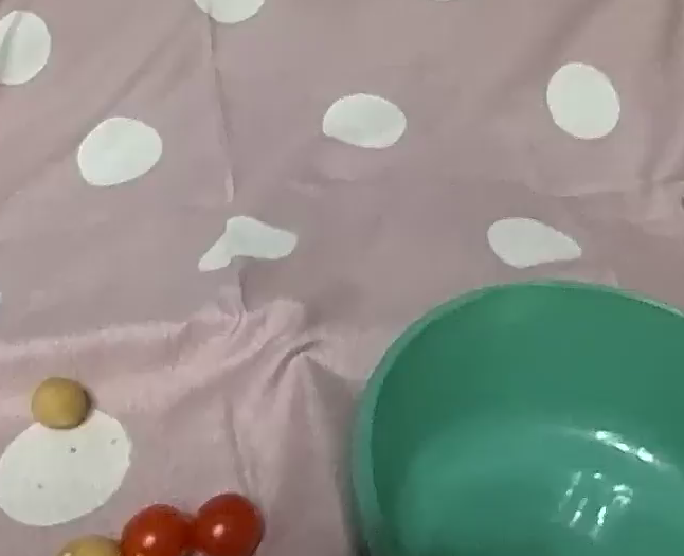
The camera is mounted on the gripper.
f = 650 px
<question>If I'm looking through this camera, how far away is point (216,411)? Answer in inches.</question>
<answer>11.2 inches.</answer>
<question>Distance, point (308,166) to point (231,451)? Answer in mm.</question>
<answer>276 millimetres.</answer>
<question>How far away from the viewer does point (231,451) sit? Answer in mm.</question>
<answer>270 millimetres.</answer>
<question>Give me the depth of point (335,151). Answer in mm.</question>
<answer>509 millimetres.</answer>
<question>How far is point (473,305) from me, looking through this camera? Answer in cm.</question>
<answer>26.2 centimetres.</answer>
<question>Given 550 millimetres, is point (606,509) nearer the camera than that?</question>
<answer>Yes.</answer>
